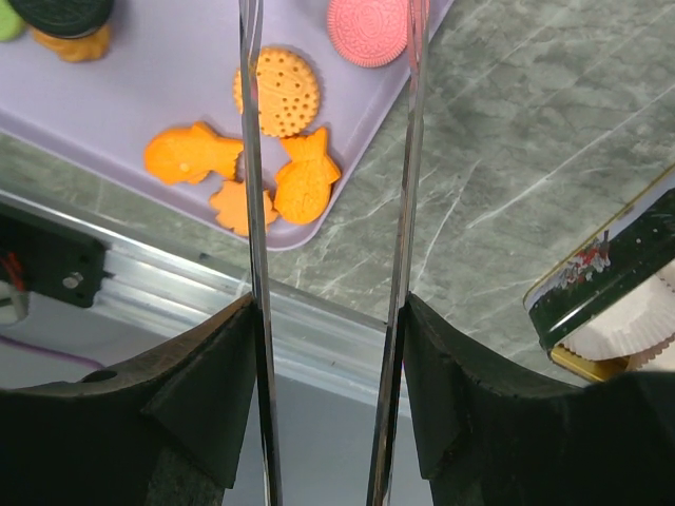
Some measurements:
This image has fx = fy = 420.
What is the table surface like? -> It is a grey-green, marble-patterned surface with pale veins.
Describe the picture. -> A gripper with two long metal fingers is above a marbled surface holding a pale purple tray of colourful toy-like cookies, with an open dark tin containing white paper liners to the right.
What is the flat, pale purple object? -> It is a tray with rounded corners.
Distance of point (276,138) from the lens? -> It's roughly 251 mm from the lens.
